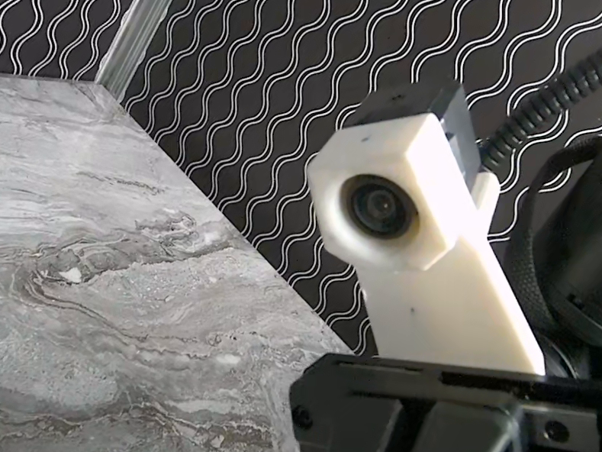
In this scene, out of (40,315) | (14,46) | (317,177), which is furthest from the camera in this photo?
(14,46)

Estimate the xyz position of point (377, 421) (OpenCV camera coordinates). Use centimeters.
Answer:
(2.1, 4.9, 14.3)

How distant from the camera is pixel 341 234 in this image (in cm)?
13.4

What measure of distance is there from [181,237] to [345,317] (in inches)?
10.48

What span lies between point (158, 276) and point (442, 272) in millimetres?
486

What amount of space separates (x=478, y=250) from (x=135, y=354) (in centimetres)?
41.9

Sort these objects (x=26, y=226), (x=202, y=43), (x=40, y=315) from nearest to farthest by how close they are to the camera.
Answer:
(x=40, y=315) → (x=26, y=226) → (x=202, y=43)

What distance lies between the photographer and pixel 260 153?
2.574 ft

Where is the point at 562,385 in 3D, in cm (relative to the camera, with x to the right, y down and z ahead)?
(7.1, 4.0, 14.2)

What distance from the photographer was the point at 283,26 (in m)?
0.731

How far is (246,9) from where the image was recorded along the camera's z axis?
755 mm

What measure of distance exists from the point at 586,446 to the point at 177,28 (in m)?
0.817

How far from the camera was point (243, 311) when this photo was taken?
633 millimetres

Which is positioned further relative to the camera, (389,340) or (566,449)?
(389,340)

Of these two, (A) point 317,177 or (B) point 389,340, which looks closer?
(A) point 317,177

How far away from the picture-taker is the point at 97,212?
59.7 cm

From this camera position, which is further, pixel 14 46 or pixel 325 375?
pixel 14 46

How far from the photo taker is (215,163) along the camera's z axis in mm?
826

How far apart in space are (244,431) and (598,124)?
486mm

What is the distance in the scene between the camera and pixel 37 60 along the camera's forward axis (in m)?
0.741

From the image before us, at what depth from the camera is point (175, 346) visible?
0.526m

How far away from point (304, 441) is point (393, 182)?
0.089 m

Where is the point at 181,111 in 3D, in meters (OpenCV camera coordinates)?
(-0.198, -0.180, 0.842)
